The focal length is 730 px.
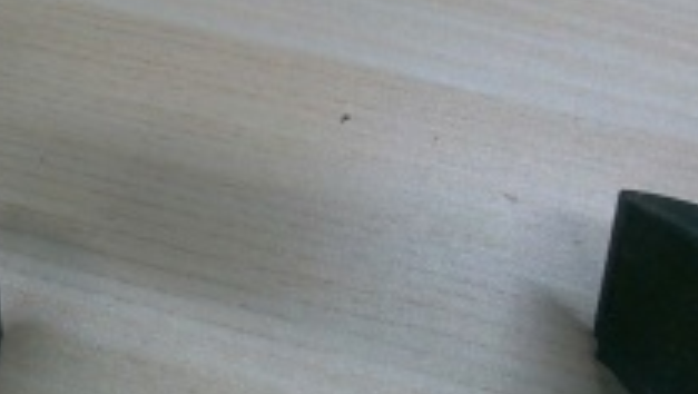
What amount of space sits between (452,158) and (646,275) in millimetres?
39

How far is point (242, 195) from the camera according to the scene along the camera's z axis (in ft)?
0.36

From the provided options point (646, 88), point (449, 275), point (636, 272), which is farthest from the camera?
point (646, 88)

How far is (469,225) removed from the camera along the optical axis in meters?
0.11

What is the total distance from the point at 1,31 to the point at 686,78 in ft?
0.39

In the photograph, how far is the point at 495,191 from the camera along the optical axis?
11.8cm

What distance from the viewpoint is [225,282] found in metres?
0.10

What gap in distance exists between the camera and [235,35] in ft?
0.41

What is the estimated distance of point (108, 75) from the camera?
0.385 feet

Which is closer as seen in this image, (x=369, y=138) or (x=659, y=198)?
(x=659, y=198)

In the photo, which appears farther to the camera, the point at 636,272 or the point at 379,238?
the point at 379,238

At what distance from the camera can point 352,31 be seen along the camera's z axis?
0.421 feet

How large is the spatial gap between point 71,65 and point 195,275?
4.4 centimetres

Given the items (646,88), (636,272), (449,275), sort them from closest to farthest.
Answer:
(636,272), (449,275), (646,88)

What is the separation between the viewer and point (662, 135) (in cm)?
12.7

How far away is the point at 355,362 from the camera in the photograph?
102 mm

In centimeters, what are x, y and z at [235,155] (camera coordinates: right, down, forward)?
(-1.8, -0.7, 11.4)

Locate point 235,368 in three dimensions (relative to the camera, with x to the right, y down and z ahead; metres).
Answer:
(-0.016, 0.023, 0.099)

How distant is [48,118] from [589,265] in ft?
0.28

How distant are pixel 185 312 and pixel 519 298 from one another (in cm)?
4.8

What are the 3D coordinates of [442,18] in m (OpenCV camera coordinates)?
(0.016, -0.032, 0.132)
